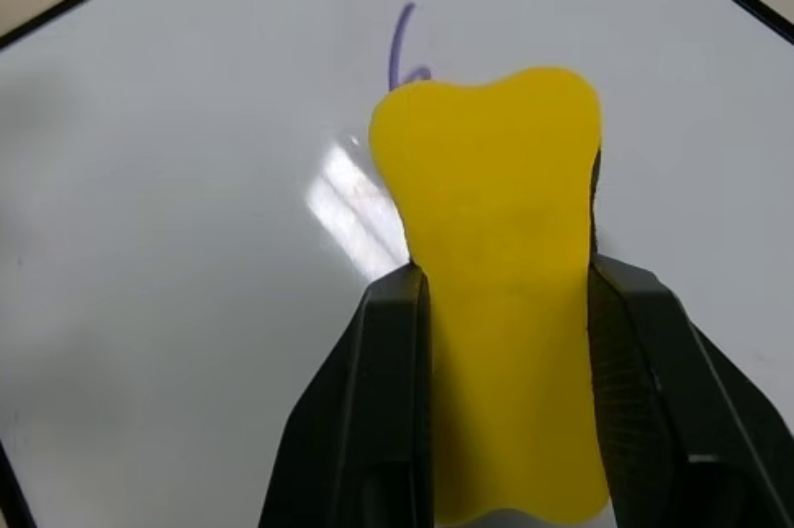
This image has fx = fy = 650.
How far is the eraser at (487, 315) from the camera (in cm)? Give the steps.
True span ~ 6.4 cm
Endpoints: (484, 83), (491, 508)
Span in the image = sqrt((491 - 484)**2 + (508 - 83)**2) = 425 px
Distance from the camera = focal length * true span / span in the image = 650 * 6.4 / 425 = 9.8 cm
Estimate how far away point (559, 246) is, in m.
0.095
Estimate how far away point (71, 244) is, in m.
0.151
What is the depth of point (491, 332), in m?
0.094
